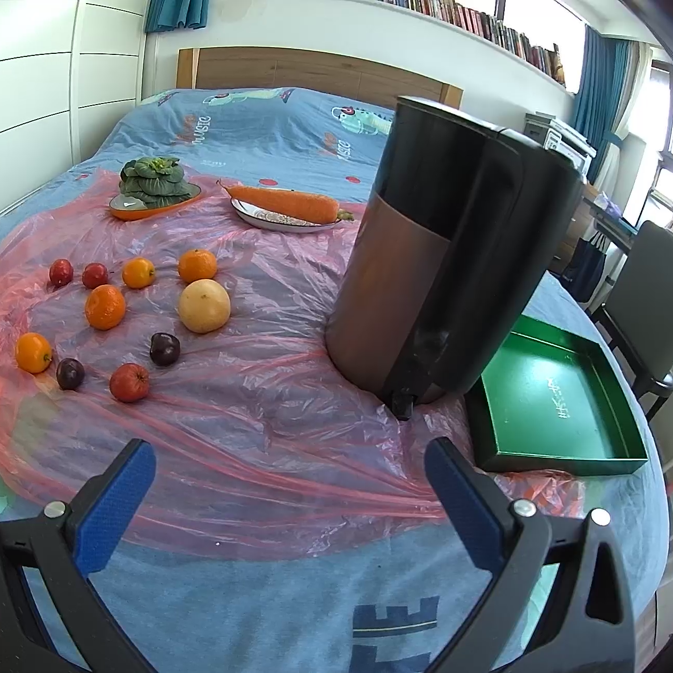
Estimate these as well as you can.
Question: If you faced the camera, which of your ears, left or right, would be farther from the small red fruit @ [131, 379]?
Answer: left

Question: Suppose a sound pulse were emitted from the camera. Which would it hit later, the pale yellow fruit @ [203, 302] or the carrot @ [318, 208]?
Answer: the carrot

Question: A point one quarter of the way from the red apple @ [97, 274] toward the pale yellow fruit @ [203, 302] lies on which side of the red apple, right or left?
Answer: right

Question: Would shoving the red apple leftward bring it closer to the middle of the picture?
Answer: no

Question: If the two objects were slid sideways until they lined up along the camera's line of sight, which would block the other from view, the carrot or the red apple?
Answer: the red apple

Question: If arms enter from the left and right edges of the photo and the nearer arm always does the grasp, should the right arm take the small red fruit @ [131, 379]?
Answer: no

